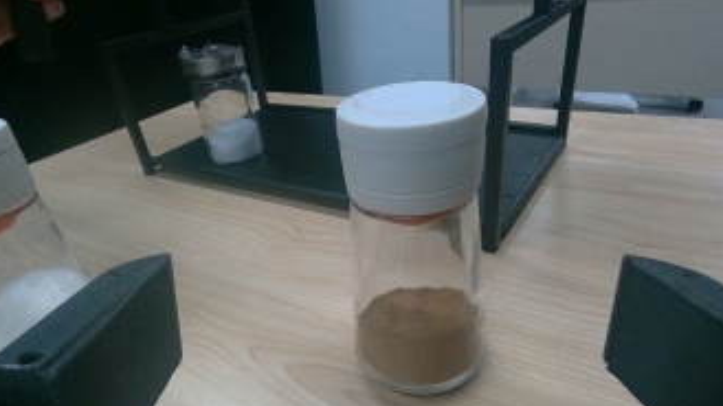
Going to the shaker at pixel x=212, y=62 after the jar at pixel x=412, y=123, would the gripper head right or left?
Left.

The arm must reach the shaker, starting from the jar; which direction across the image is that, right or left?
Left.

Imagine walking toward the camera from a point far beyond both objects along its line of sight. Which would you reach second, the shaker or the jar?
The jar.

